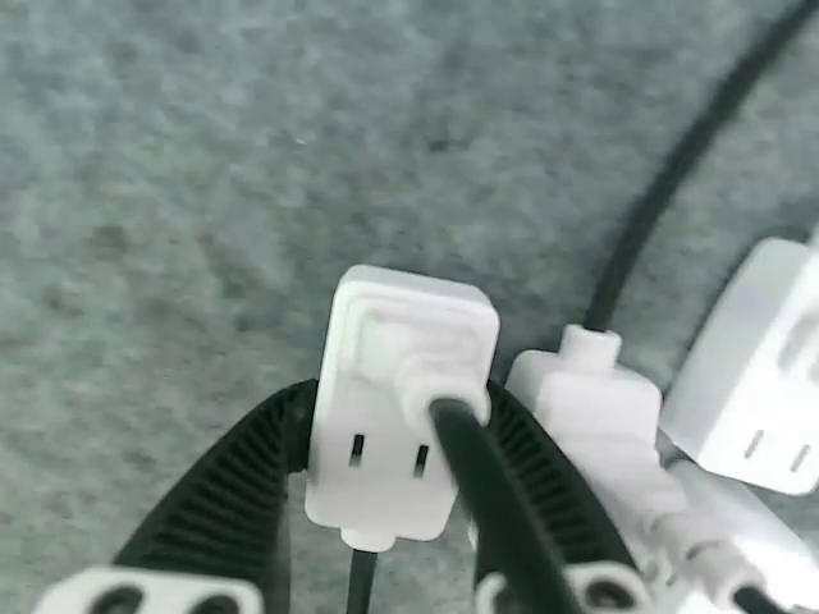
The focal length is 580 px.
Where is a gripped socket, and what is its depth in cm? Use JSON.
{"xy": [390, 326], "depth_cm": 10.6}
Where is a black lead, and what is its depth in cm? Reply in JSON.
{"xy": [480, 500], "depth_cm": 6.8}
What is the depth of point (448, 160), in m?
0.12
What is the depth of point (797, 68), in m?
0.12
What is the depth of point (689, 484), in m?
0.14
